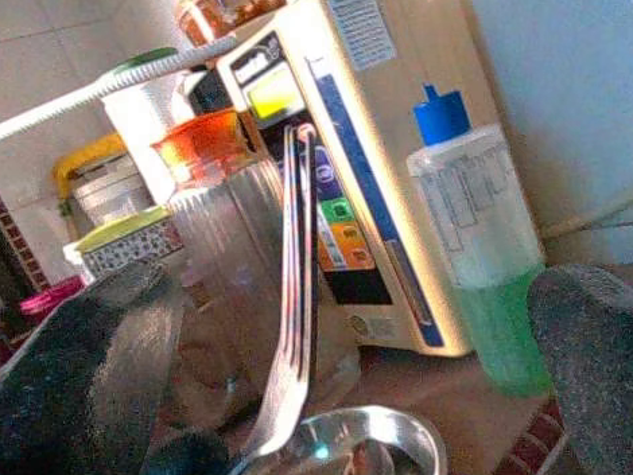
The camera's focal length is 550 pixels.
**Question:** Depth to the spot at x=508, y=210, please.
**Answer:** 32.3 centimetres

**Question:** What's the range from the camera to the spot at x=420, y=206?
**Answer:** 36.3 centimetres

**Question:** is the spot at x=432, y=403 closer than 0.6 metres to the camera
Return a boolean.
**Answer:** true

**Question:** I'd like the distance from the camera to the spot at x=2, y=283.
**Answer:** 91.9 centimetres

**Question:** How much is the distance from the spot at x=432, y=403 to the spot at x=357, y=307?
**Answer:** 10.3 centimetres

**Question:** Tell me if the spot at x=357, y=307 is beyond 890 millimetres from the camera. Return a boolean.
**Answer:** false

